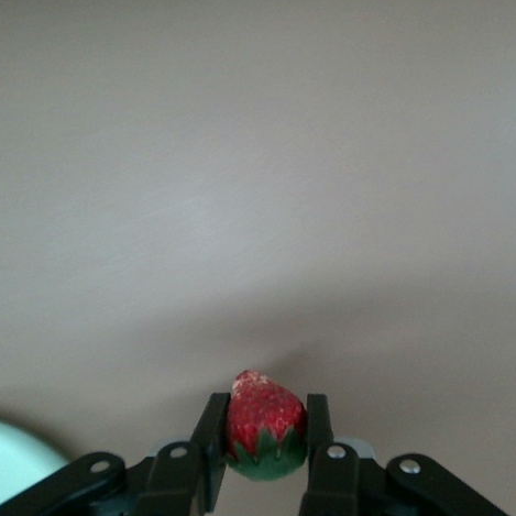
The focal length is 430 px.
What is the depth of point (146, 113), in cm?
26.6
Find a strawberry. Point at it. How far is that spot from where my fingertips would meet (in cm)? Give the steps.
Where the fingertips would meet: at (267, 419), depth ≈ 16.4 cm
Strawberry: at (266, 413), depth ≈ 14.1 cm
Ahead = object depth − fingertip depth = 14.1 − 16.4 = -2.3 cm
Right of the fingertips ≈ 0.1 cm
Down from the fingertips ≈ -1.1 cm
Total distance = √(ahead² + right² + down²) = √((-2.3)² + 0.1² + (-1.1)²) = 2.6 cm
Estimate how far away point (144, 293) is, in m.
0.27
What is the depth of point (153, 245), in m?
0.27
